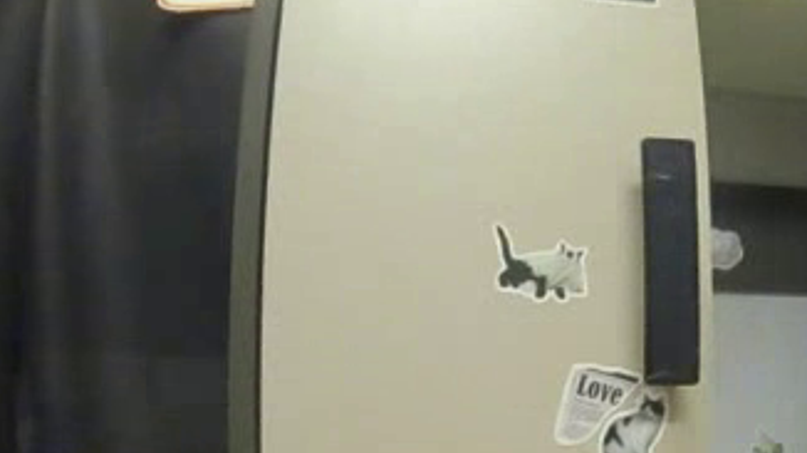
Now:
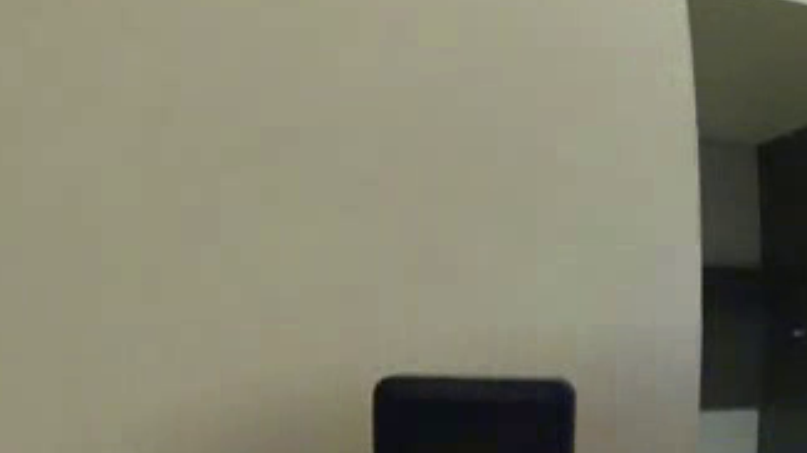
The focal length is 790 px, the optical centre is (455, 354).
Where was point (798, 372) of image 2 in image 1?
out of view
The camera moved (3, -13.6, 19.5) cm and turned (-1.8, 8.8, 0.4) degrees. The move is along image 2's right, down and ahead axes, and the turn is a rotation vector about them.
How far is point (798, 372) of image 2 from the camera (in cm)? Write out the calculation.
Same point in image 1: out of view, so can't triangulate
Estimated depth ≈ 54.0 cm
